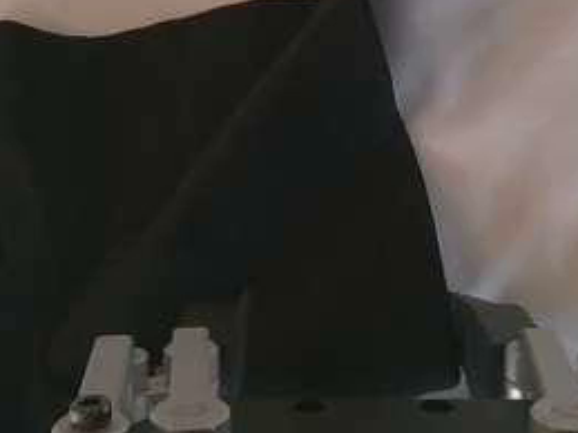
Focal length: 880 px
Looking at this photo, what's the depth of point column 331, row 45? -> Around 26.0 centimeters.
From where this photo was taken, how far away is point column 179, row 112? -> Around 29.3 centimeters.
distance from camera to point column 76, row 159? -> Around 30.4 centimeters.
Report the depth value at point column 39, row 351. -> Around 27.9 centimeters.
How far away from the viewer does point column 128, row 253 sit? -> Around 27.4 centimeters.
